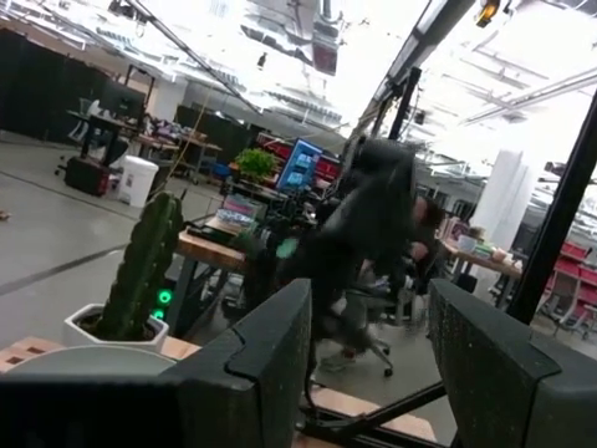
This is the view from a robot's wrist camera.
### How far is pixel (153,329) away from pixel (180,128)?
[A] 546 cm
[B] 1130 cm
A

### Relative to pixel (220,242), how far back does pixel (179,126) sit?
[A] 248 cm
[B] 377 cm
B

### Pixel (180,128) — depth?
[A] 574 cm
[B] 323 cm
A

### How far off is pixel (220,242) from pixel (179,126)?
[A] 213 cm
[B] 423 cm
B

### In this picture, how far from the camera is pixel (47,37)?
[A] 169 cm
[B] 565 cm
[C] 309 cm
B

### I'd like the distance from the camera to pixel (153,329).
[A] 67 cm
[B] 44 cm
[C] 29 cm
A

